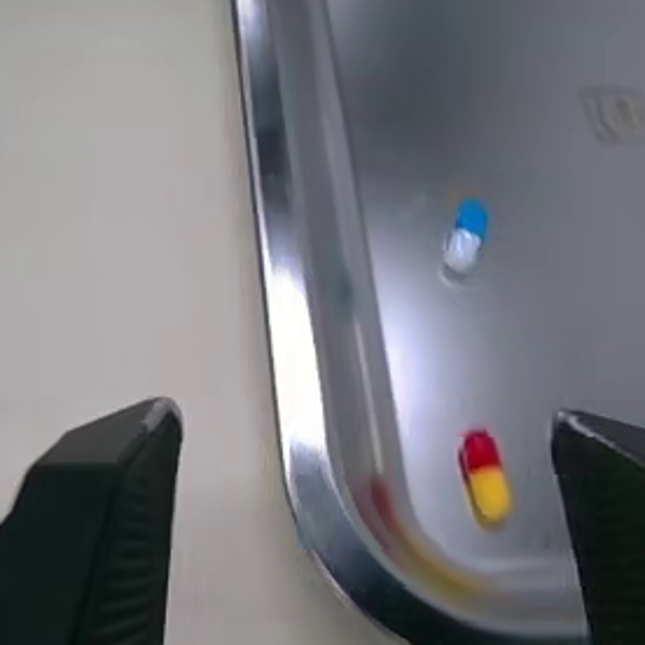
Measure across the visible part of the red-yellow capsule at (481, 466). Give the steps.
Actual size ≈ 2.3 cm
Edge pixels: (472, 433), (499, 525)
Size in the image = √((499 − 472)² + (525 − 433)²) = 96 px
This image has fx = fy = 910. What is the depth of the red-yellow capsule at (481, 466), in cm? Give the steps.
Depth = focal length × actual size / size in the image = 910 × 2.3 / 96 = 21.8 cm
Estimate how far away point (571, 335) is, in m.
0.23
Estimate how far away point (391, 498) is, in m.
0.21
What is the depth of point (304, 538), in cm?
18.1
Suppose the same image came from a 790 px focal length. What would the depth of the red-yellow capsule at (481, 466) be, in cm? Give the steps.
Depth = focal length × actual size / size in the image = 790 × 2.3 / 96 = 18.9 cm
